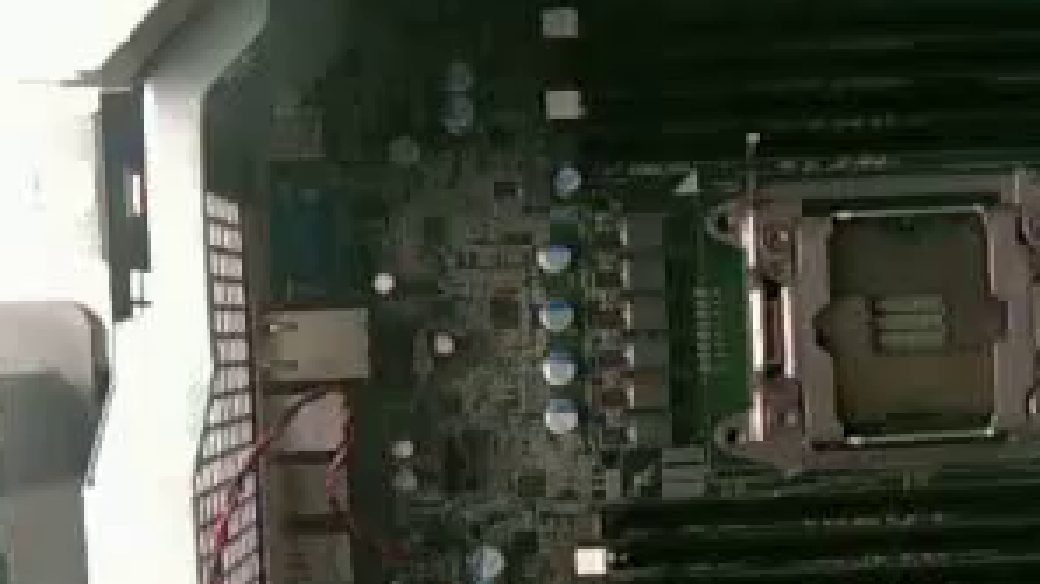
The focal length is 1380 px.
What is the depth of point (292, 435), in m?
0.329
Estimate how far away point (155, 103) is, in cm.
22.1
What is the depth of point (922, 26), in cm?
35.6
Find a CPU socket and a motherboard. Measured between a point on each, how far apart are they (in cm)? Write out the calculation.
CPU socket: at (905, 295), depth ≈ 35.9 cm
Motherboard: at (842, 410), depth ≈ 35.8 cm
Offset in the image plane ≈ 3.4 cm
Depth offset = 35.9 − 35.8 = 0.1 cm
Distance = √(offset in the image plane² + depth offset²) = √(3.4² + 0.1²) = 3.4 cm
